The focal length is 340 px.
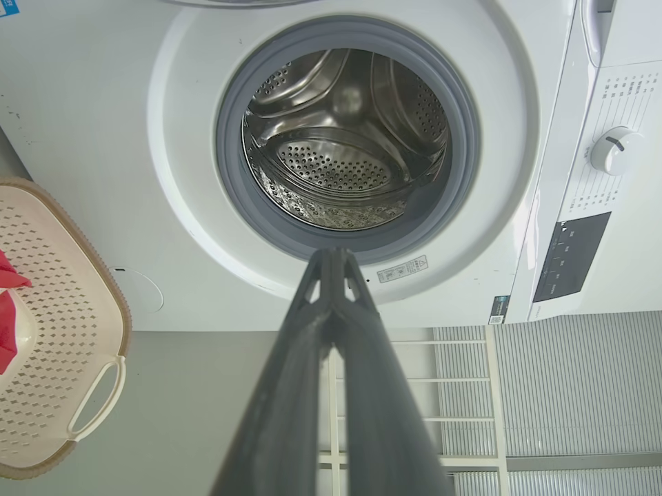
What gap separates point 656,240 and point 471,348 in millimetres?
1508

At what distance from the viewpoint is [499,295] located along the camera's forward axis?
0.537 meters

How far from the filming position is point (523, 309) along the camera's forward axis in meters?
0.557

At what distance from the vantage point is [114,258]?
564mm

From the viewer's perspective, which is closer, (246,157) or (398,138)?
(246,157)

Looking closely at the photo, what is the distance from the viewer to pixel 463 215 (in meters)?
0.475

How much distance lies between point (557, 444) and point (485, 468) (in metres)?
0.419

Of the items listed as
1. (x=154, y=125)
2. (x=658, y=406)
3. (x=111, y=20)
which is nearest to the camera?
(x=111, y=20)

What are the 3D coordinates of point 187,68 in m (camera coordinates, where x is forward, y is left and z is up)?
(0.393, 0.169, 0.212)

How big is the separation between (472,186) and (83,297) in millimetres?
566

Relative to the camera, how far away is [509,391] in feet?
6.052

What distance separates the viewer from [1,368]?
44.2 centimetres

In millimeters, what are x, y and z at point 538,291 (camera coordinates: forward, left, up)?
(534, -332, -70)

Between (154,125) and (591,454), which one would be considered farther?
(591,454)

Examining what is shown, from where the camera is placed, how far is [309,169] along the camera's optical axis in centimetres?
85.4

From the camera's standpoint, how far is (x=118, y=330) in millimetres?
504

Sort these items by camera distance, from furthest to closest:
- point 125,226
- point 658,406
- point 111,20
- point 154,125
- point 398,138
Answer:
1. point 658,406
2. point 398,138
3. point 125,226
4. point 154,125
5. point 111,20

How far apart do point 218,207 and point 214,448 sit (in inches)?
34.08

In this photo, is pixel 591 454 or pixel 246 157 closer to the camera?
pixel 246 157

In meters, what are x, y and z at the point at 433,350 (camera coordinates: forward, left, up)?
(1.928, -0.580, -0.582)

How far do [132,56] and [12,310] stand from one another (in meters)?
0.384

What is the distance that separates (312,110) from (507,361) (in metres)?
1.785

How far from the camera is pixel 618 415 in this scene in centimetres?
171.9
